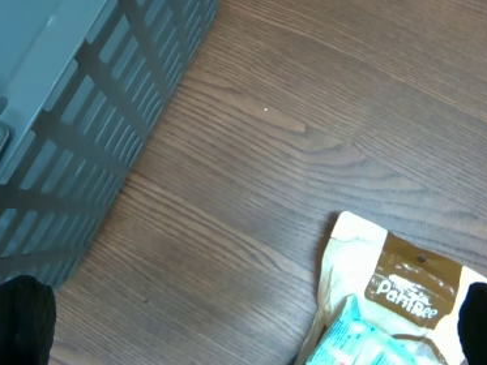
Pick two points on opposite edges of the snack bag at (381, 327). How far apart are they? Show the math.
Physical span: about 12.8 cm
Edges: (318, 298), (460, 364)
Apparent span = sqrt((460 - 318)^2 + (364 - 298)^2) = 157 px
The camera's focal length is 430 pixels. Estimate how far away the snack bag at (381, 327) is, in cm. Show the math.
Depth = focal length * physical span / apparent span = 430 * 12.8 / 157 = 35.1 cm
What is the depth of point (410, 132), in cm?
42.4
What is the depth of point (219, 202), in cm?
40.7
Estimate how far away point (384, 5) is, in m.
0.452
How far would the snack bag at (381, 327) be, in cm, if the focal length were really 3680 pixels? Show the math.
Depth = focal length * physical span / apparent span = 3680 * 12.8 / 157 = 300.0 cm
